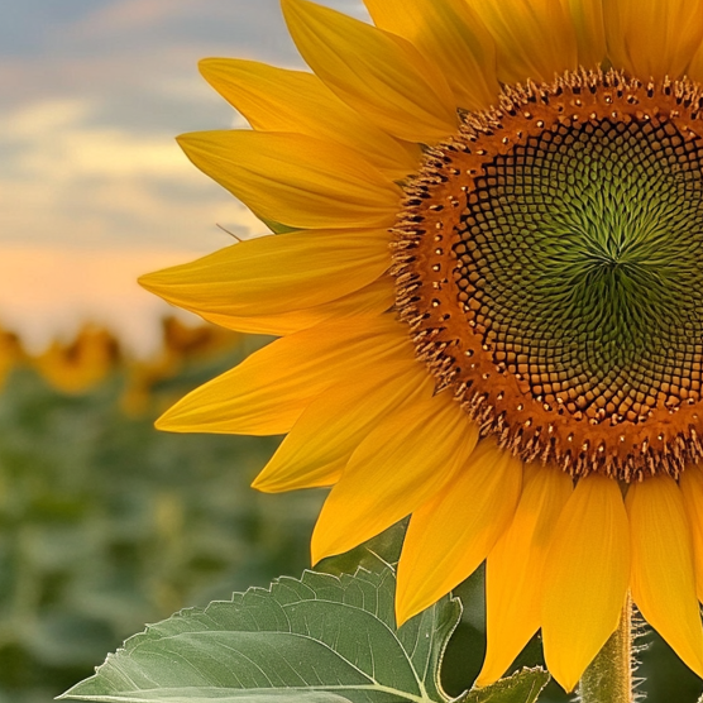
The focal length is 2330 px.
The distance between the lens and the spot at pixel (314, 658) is 20.4 inches.
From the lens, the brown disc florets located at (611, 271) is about 21.1 inches away.
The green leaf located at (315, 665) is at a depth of 20.3 inches.
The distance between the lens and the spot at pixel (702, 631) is 20.3 inches.
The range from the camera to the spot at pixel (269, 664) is 20.1 inches.
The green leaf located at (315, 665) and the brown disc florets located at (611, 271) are 4.4 inches apart.
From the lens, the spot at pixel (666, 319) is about 21.4 inches away.
